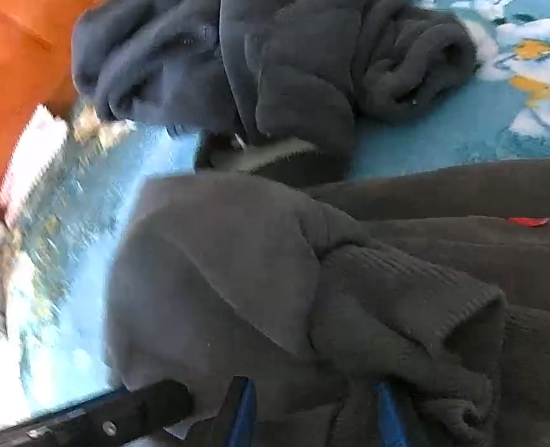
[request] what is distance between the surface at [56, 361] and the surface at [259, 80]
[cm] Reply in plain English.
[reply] I'd say 33.5 cm.
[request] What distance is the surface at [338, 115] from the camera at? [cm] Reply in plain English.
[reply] About 20.5 cm.
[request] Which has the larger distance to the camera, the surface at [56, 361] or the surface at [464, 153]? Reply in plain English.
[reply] The surface at [56, 361] sits farther back.
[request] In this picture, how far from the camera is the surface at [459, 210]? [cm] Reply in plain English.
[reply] Its depth is about 15.7 cm.
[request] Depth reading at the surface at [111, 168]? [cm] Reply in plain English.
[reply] 45.1 cm.
